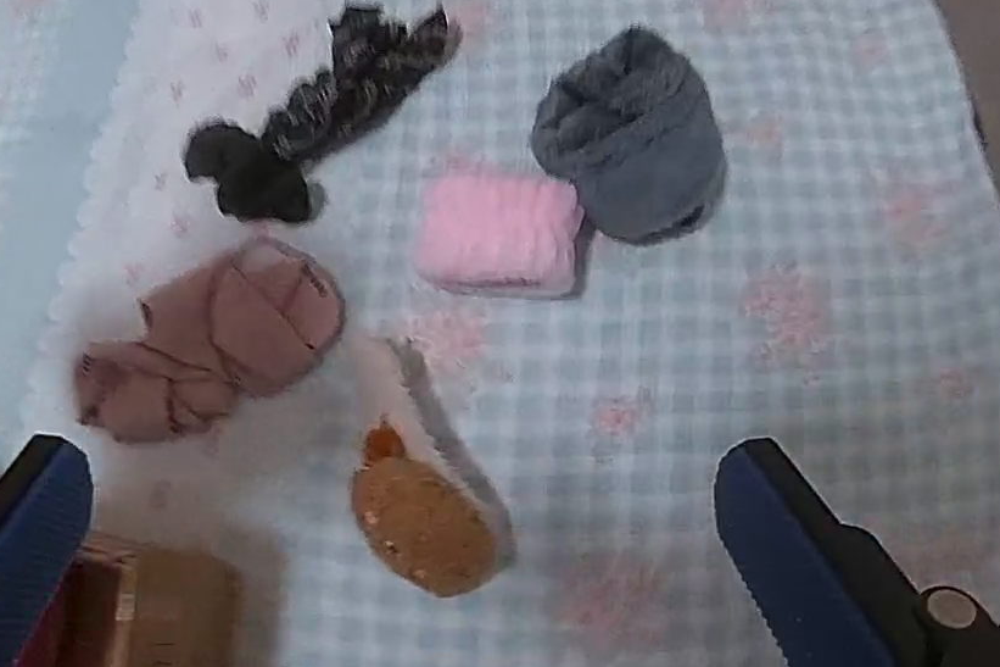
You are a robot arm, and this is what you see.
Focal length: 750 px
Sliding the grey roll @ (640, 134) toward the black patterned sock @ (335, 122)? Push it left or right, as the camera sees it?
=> Left
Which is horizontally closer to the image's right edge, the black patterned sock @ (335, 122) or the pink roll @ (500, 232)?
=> The pink roll
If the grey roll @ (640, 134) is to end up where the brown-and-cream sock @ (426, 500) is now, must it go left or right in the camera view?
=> Left
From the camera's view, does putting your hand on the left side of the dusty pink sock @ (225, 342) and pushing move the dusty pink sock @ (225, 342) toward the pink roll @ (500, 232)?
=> Yes
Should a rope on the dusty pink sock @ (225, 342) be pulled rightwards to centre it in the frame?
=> Yes
